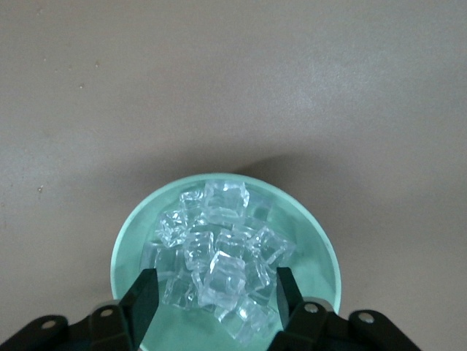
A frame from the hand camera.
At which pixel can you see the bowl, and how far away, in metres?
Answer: <136, 230>, 0.173m
